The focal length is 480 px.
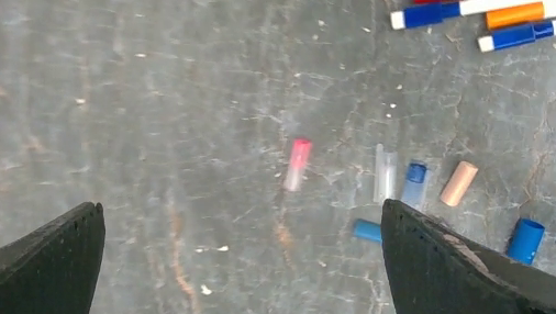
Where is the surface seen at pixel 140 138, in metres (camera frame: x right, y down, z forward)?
(-0.121, -0.016, 0.409)

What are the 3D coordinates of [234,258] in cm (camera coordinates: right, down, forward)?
(-3.8, 8.7, 40.7)

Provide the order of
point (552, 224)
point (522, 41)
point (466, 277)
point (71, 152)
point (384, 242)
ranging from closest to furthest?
1. point (466, 277)
2. point (384, 242)
3. point (522, 41)
4. point (552, 224)
5. point (71, 152)

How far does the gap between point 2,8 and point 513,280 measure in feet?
1.572

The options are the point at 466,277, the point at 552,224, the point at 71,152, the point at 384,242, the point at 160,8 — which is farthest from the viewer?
the point at 71,152

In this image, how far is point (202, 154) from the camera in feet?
1.290

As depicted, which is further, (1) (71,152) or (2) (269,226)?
(1) (71,152)

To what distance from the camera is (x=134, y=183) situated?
0.422m

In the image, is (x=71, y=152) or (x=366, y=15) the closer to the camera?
(x=366, y=15)

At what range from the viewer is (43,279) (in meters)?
0.100

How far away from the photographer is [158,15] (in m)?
0.377

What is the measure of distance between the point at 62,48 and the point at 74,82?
0.105 ft

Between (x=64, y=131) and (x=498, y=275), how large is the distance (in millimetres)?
423

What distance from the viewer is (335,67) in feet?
1.127

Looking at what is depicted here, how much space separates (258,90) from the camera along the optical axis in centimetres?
36.6

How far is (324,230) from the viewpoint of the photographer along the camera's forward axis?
0.375 m

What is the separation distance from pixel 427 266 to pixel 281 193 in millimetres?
268

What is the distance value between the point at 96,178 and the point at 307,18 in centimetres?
24.4

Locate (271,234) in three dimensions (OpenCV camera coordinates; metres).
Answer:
(-0.006, 0.063, 0.390)

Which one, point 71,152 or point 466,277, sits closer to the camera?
point 466,277

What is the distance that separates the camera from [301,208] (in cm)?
37.7

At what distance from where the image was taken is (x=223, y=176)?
392mm

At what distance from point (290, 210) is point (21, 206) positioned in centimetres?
29.1
